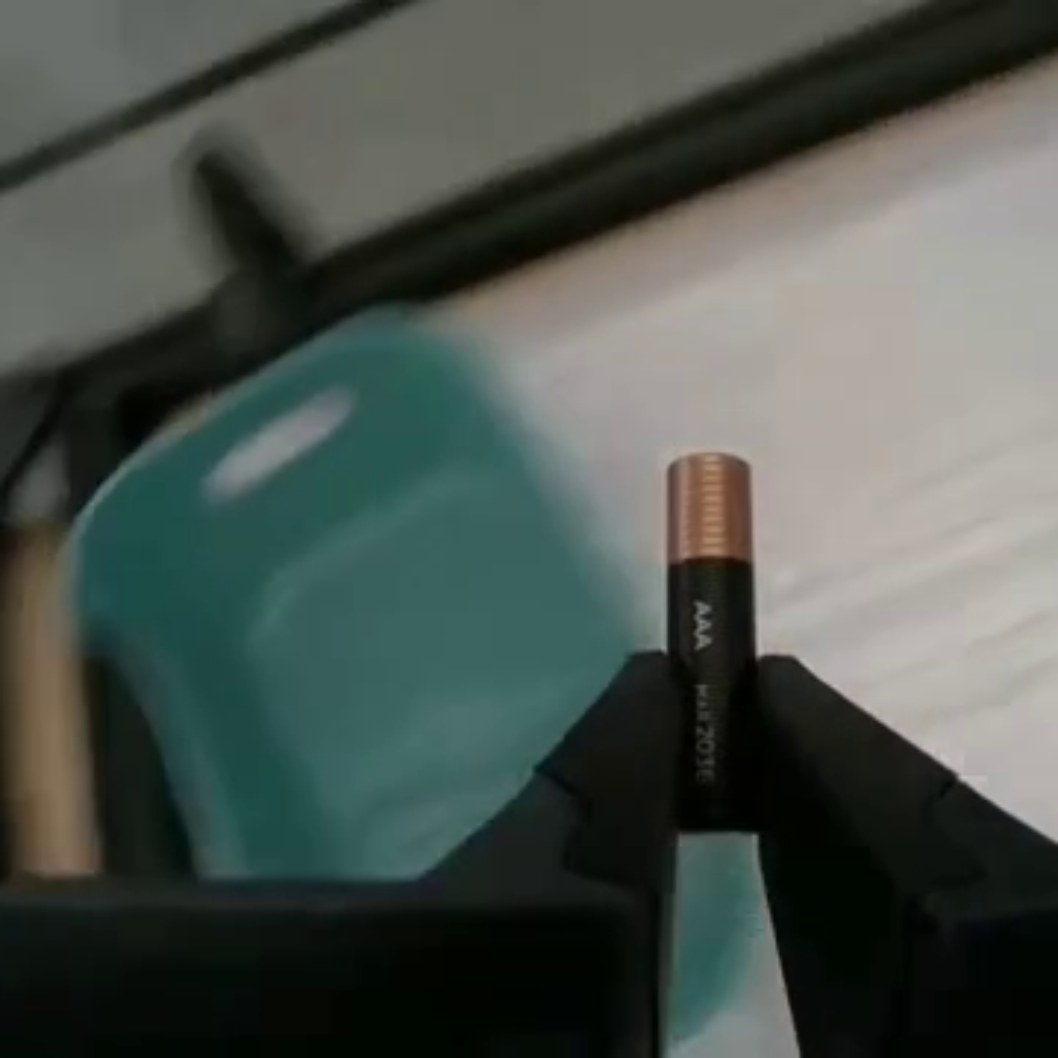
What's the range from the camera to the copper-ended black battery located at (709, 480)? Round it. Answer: 11 centimetres
